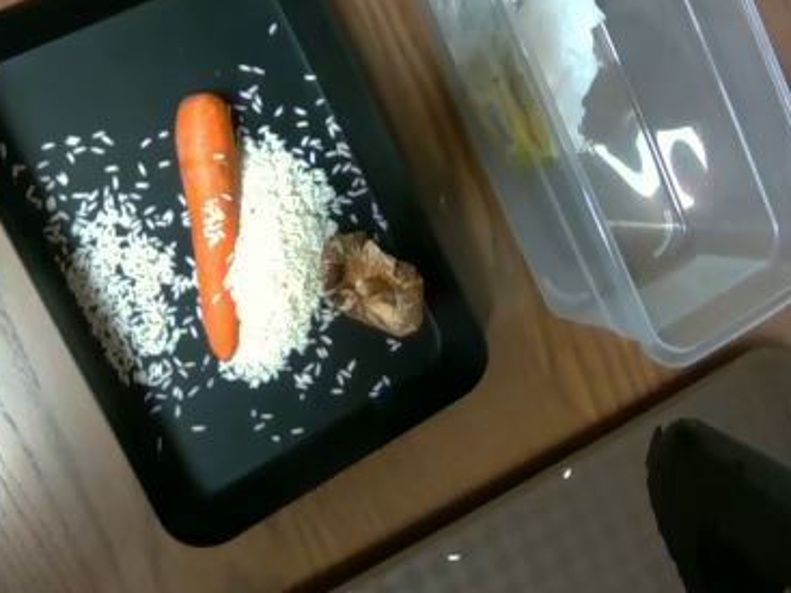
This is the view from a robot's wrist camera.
> How far must the fingertips go to be at the carrot located at (210,156) (cm)? Return JSON.
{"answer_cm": 27.1}
> how far in front of the tool tip is the black tray located at (80,63), along the approach
Use cm. Return JSON.
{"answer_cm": 28.9}
> The black tray located at (80,63), relative to the gripper: left side or right side? Return JSON.
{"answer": "left"}
